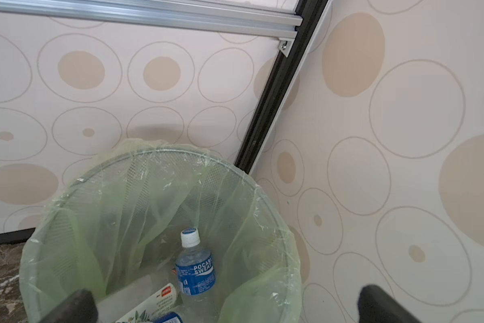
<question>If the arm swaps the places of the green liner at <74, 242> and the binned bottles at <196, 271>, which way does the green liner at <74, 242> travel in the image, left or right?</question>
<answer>right</answer>
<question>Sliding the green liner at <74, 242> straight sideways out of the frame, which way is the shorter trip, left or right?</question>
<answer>left</answer>
